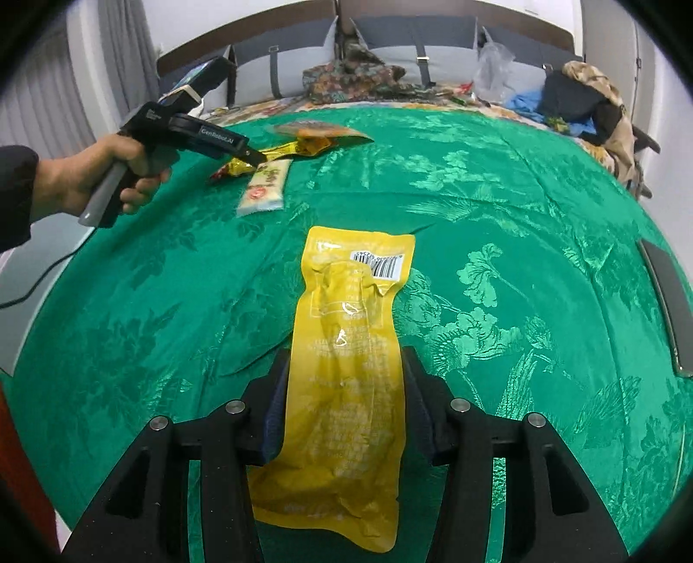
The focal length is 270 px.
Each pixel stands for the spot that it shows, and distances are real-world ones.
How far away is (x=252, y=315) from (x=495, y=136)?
1.374 ft

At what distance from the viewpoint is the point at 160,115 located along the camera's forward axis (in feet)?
0.54

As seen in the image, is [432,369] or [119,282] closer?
[432,369]

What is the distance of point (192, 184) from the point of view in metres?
0.30

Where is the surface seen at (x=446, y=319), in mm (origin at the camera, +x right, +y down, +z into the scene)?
(56, 18, 137)

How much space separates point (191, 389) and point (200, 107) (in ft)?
4.99

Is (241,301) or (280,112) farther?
(280,112)

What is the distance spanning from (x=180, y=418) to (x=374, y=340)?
112mm

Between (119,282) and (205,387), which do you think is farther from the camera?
(119,282)

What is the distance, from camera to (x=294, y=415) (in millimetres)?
92

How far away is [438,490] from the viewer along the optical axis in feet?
0.27

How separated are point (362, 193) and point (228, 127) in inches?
18.94

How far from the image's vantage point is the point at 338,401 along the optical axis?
0.316 feet

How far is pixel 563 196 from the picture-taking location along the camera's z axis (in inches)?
8.07

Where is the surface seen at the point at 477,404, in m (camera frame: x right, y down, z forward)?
(0.063, 0.055, 0.106)

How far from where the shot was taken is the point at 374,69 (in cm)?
81.9

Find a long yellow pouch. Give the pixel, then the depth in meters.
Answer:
(347, 368), 0.104 meters

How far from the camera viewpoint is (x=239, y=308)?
15.7 cm
